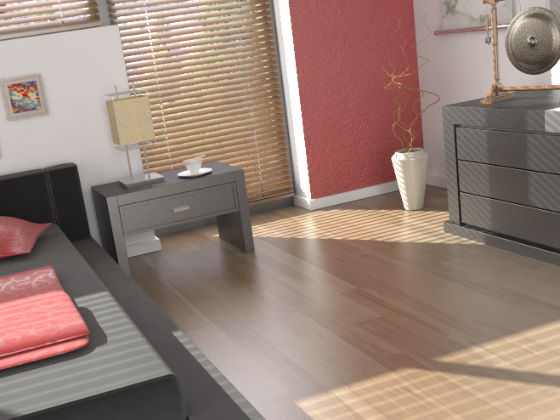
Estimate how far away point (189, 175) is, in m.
3.790
